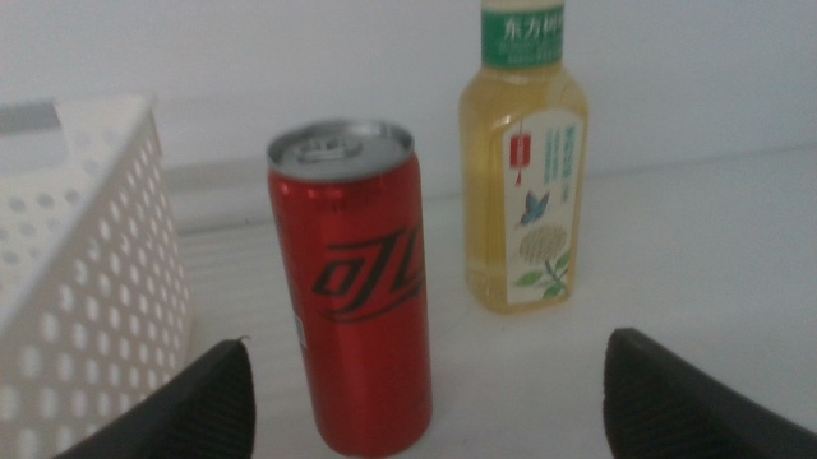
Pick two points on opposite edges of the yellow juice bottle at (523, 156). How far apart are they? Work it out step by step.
Physical size ≈ 6.6 cm
Edges: (462, 156), (585, 156)
Apparent size = 585 − 462 = 123 px
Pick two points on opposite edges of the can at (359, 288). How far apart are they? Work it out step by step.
Physical size ≈ 5.4 cm
Edges: (290, 293), (425, 285)
Apparent size = √((425 − 290)² + (293 − 285)²) = 135 px
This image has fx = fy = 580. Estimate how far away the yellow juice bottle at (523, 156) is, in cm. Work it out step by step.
Depth = focal length × physical size ÷ apparent size = 580 × 6.6 ÷ 123 = 31.1 cm
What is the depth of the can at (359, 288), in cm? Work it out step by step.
Depth = focal length × physical size ÷ apparent size = 580 × 5.4 ÷ 135 = 23.2 cm
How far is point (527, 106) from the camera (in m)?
0.289
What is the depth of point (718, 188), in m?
0.487
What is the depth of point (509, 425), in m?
0.285
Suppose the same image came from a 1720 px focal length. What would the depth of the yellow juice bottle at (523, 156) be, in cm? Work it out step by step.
Depth = focal length × physical size ÷ apparent size = 1720 × 6.6 ÷ 123 = 92.3 cm
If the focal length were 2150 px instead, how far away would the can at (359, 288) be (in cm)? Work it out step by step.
Depth = focal length × physical size ÷ apparent size = 2150 × 5.4 ÷ 135 = 86.0 cm
